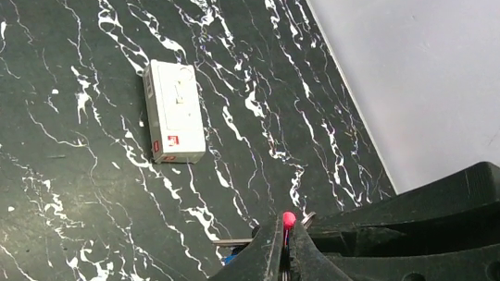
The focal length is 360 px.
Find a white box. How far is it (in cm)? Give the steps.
Pixel: (176, 124)
Edges: (167, 63), (180, 162)
Apparent size = √((180 − 167)² + (162 − 63)²) = 100 px
Actual size ≈ 11.7 cm
Depth = focal length × actual size ÷ apparent size = 360 × 11.7 ÷ 100 = 42.1 cm
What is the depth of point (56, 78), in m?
0.377
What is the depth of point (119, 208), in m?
0.390
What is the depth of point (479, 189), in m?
0.160
